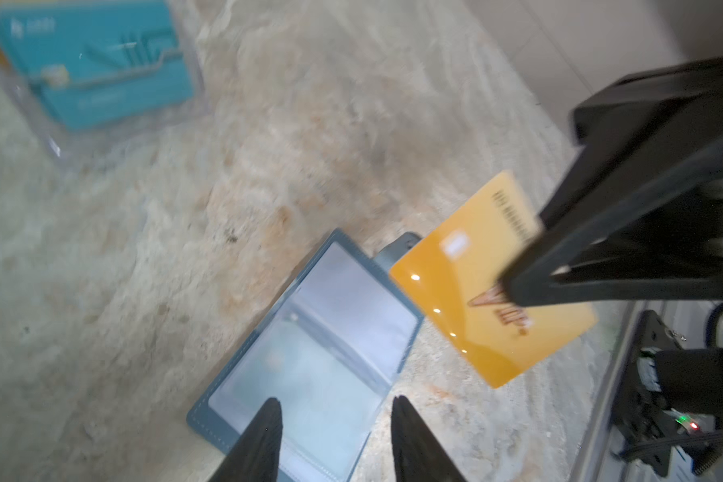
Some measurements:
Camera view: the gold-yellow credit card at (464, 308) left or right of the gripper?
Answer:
Right.
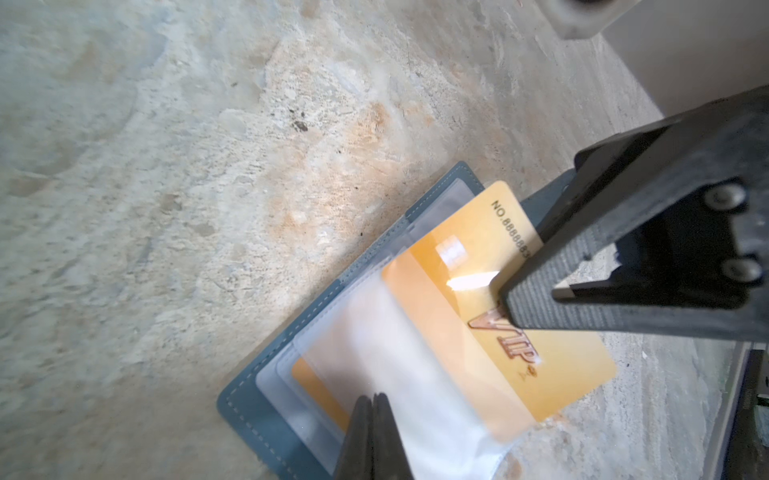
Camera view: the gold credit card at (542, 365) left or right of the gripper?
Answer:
Right.
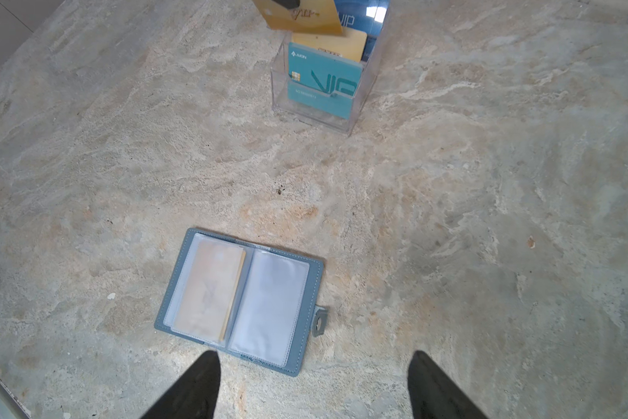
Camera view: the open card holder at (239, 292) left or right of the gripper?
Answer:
Left.
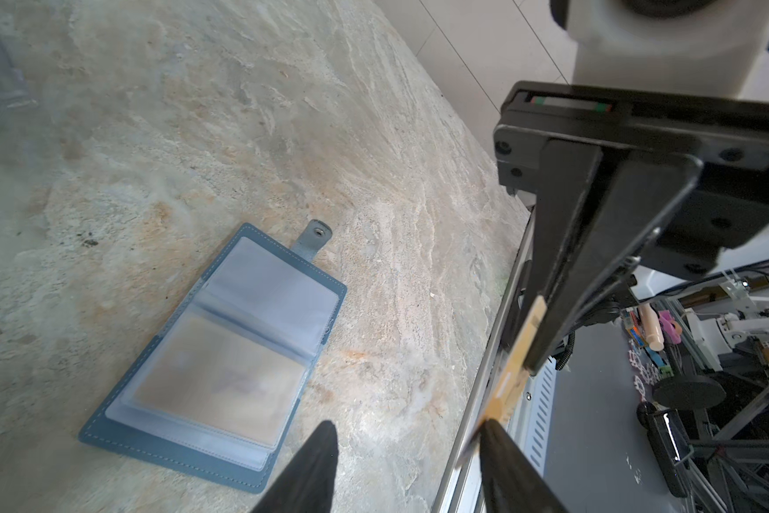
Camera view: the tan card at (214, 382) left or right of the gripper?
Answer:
Left.
